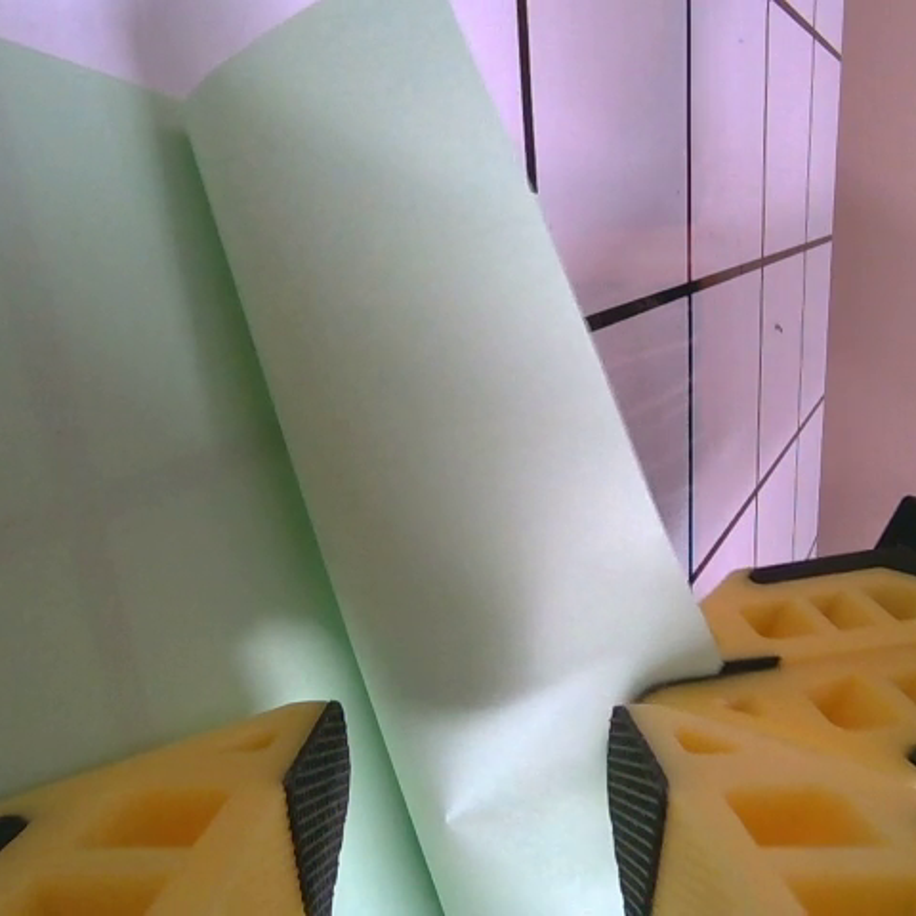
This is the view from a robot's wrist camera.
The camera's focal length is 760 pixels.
How far is the sheet at pixel (432, 439) from me, looking through this camera? A rough figure will do.
Answer:
0.08 meters
Aligning with the sheet at pixel (432, 439). Lateral correction? Vertical correction? A rough figure will do.
Answer:
left 0.01 meters, up 0.04 meters
